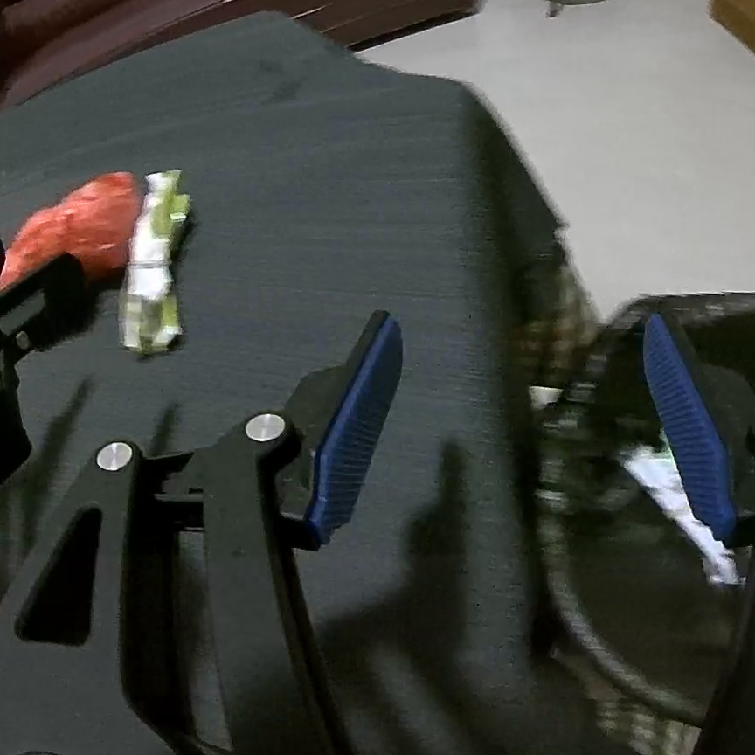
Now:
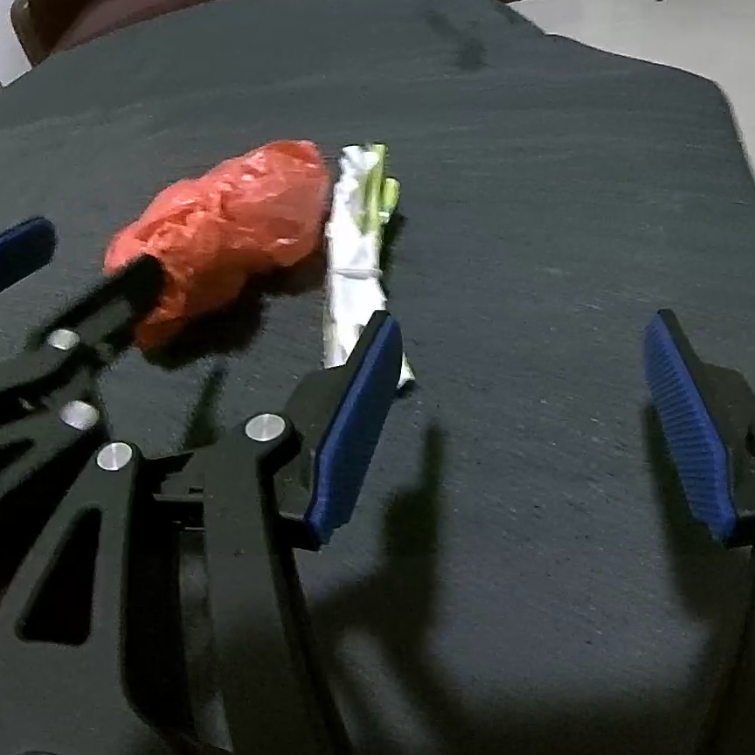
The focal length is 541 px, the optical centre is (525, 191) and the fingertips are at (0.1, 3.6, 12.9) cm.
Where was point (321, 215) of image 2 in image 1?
[131, 225]
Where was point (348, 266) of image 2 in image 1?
[144, 260]
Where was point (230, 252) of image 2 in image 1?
[69, 256]
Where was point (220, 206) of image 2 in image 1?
[65, 224]
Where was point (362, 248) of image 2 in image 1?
[155, 247]
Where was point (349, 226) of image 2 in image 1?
[147, 232]
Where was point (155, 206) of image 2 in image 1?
[25, 227]
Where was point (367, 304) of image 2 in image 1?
[157, 288]
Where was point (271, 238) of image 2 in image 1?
[97, 244]
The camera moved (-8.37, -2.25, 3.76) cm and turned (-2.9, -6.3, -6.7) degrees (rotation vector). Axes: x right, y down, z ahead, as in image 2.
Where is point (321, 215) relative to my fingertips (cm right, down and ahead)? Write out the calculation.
Same point in image 1: (131, 225)
Lens distortion: too large to triangulate
Depth ≈ 18.0 cm
Right of the camera ≈ -7.2 cm
Down from the camera ≈ 0.8 cm
From the fingertips = (right, down, depth) − fingertips = (-7.2, 0.8, 18.0) − (0.1, 3.6, 12.9) = (-7.3, -2.8, 5.1) cm
Would closing now pinch that exact spot? no
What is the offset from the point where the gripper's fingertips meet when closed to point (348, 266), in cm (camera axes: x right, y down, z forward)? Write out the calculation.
Same point in image 1: (144, 260)
Lens distortion: too large to triangulate
Depth ≈ 16.2 cm
Right of the camera ≈ -5.6 cm
Down from the camera ≈ 2.4 cm
From the fingertips = (right, down, depth) − fingertips = (-5.6, 2.4, 16.2) − (0.1, 3.6, 12.9) = (-5.7, -1.2, 3.3) cm
Would closing now pinch that exact spot? no
